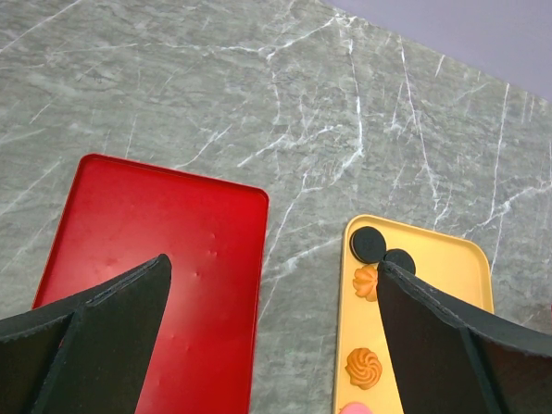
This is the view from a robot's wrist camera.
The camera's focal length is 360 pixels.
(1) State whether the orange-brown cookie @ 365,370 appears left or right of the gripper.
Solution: right
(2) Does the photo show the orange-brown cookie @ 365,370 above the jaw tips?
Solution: no
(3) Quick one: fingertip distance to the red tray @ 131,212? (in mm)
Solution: 271
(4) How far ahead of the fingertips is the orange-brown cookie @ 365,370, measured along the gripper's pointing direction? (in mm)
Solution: 46
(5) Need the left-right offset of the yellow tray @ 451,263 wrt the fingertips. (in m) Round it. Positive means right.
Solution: 0.22
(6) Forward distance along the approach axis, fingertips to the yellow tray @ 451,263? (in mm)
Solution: 189
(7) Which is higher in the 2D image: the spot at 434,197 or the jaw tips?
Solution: the spot at 434,197
